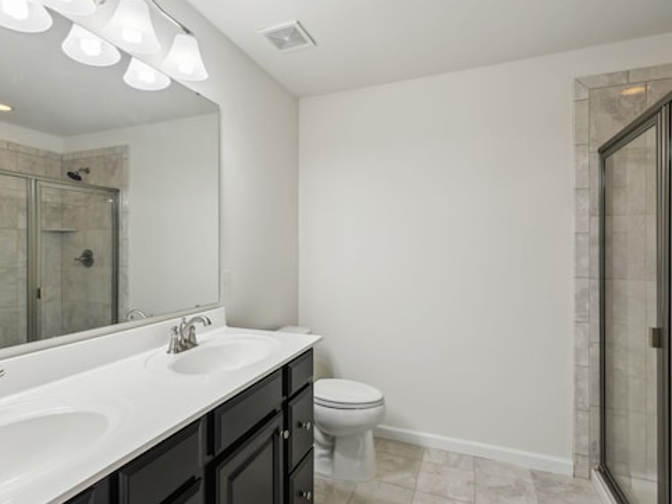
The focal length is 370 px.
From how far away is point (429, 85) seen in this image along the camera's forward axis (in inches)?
92.4

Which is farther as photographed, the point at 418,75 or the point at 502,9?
the point at 418,75

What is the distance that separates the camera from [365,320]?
2475 millimetres

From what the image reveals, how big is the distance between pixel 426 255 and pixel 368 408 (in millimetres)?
982

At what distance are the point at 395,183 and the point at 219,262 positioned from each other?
1231mm

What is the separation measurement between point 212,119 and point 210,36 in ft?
1.33

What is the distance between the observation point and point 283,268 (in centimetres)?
243

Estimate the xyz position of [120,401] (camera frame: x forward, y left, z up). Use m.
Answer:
(0.93, 0.56, -0.39)

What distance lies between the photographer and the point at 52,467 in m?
0.81

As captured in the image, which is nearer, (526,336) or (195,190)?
(195,190)

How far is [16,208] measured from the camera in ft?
3.41

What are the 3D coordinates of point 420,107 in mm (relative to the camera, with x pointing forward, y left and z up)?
(2358, -530, 910)

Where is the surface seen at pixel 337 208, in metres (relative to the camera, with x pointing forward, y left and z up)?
(2.54, 0.00, 0.30)

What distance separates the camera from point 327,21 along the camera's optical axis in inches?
71.3

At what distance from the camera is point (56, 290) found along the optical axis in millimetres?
1131

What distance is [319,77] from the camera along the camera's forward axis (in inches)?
92.2

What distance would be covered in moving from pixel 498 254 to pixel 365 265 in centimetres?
81

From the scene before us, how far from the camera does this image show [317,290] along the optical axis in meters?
2.59

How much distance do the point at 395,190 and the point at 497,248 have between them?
27.8 inches

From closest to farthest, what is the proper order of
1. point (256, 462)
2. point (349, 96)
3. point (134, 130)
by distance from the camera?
point (256, 462) < point (134, 130) < point (349, 96)

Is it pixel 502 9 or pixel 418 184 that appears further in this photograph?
pixel 418 184

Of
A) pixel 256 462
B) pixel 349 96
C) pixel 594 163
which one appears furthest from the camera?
pixel 349 96

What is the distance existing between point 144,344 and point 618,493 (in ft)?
7.43
